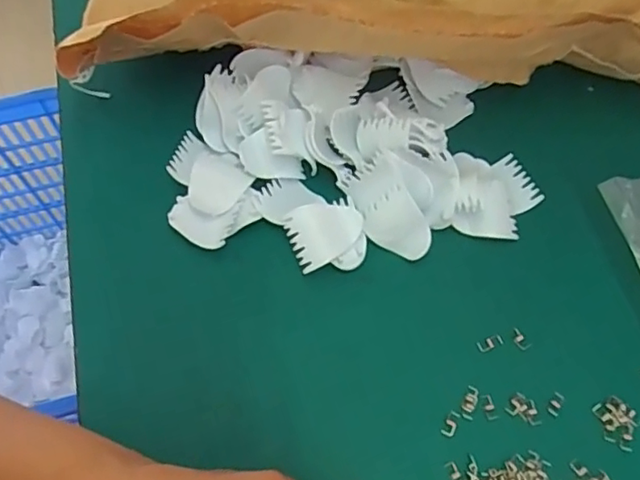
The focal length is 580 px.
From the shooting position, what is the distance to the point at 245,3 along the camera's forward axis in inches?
13.54

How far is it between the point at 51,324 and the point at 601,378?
892 mm

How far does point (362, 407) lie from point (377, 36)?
0.21 meters

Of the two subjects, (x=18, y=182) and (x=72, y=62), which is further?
(x=18, y=182)

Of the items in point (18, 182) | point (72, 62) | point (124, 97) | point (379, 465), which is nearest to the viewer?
point (379, 465)

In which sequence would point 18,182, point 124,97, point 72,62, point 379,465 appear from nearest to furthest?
1. point 379,465
2. point 72,62
3. point 124,97
4. point 18,182

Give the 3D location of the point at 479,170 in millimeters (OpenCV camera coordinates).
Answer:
(104, -45, 376)

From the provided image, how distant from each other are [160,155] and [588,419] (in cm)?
30.1

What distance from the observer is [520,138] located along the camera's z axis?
43.0 centimetres

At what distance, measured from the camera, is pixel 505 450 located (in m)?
0.32

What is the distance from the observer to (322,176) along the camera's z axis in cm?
38.4

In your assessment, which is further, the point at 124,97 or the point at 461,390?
the point at 124,97

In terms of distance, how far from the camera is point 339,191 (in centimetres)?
37.9

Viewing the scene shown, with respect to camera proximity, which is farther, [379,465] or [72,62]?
[72,62]

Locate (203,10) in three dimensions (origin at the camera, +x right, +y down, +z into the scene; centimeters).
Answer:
(-7.0, -13.8, 34.6)

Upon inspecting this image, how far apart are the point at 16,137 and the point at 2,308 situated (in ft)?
1.10

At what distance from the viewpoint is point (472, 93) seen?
1.373 feet

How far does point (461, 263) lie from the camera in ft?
1.20

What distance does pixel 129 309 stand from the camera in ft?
1.13

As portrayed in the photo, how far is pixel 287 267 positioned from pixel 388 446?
0.12 meters

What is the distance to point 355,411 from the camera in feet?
1.07

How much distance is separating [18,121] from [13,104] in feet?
0.10

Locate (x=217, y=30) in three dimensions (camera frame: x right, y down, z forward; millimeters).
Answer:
(-64, -132, 361)
